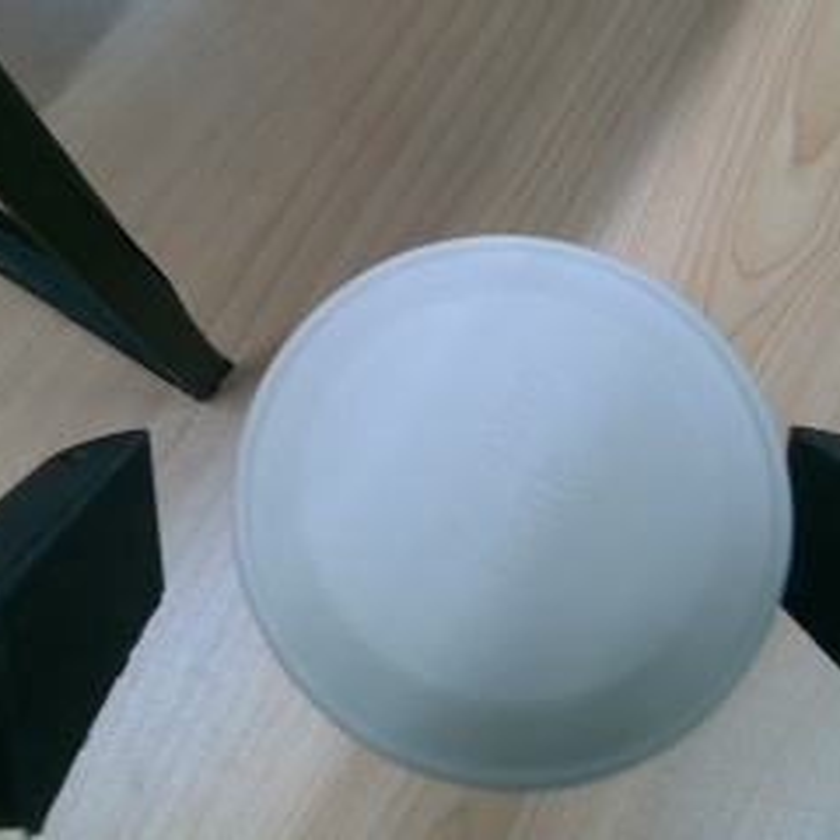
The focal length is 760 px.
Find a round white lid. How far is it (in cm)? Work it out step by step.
Position in the image: (488, 614)
Opposite edges: (512, 236), (512, 785)
Size in pixels = 785 − 236 = 549 px
True size ≈ 6.7 cm
Distance = focal length × true size / size in pixels = 760 × 6.7 / 549 = 9.3 cm
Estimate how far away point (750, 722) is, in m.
0.258
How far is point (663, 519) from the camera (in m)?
0.090
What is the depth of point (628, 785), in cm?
25.4
